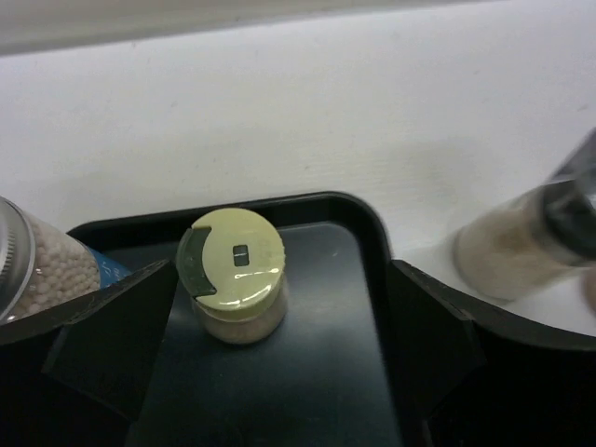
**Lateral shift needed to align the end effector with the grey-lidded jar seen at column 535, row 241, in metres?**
Just about 0.135 metres to the right.

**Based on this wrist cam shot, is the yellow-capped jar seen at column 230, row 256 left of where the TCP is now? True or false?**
True

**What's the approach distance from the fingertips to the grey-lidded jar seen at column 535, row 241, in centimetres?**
Around 3.5 centimetres to go.

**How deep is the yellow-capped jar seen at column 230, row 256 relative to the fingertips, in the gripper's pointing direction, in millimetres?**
Approx. 10 millimetres.

